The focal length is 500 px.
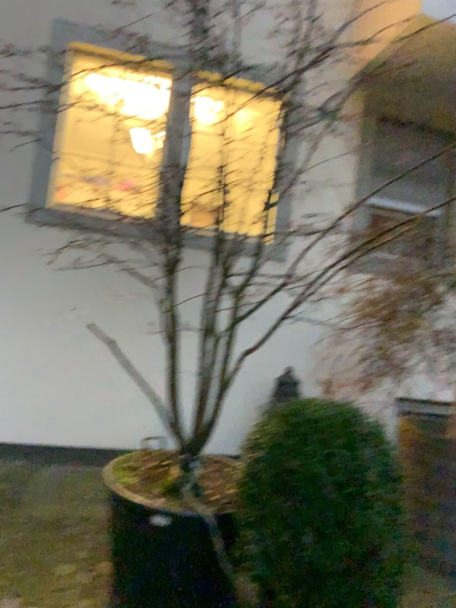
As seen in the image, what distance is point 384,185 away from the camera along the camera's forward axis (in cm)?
396

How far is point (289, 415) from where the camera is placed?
173cm

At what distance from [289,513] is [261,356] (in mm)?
2248

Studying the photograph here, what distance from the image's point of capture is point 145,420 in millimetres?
3895

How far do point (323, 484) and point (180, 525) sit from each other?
27.1 inches

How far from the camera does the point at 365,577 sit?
1.58 meters

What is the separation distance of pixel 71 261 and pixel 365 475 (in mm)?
2772

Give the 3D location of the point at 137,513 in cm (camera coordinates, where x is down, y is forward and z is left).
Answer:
(90, 211, 37)

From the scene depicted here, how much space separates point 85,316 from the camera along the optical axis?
3797 mm

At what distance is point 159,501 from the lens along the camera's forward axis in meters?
2.08

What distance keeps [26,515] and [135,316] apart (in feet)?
5.31

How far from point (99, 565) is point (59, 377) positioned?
5.51 feet

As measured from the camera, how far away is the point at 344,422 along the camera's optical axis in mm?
1720

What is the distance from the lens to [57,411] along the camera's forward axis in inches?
147

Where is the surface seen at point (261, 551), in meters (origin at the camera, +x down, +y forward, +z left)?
(0.83, 1.66, -0.11)

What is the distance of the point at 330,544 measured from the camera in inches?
61.7

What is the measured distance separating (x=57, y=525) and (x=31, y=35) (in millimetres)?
3362

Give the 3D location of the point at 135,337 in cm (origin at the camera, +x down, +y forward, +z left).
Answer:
(31, 392, 71)
